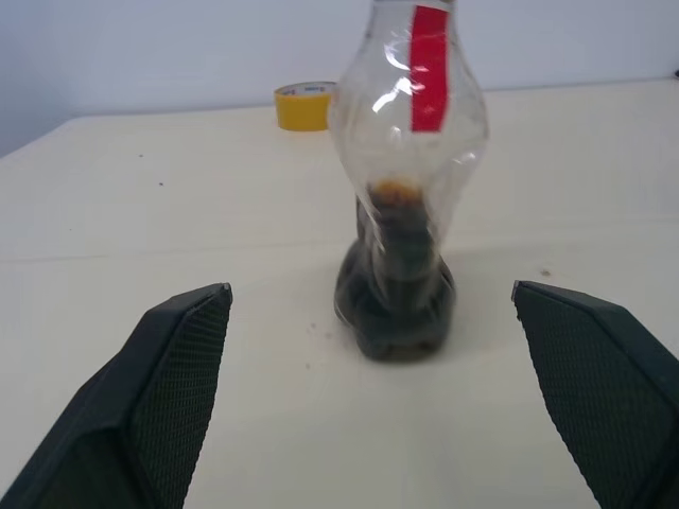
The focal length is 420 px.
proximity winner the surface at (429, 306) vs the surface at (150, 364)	the surface at (150, 364)
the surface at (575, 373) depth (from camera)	8 centimetres
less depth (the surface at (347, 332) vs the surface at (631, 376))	the surface at (631, 376)
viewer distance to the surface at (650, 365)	6 centimetres
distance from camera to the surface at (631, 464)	6 centimetres
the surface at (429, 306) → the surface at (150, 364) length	13 centimetres
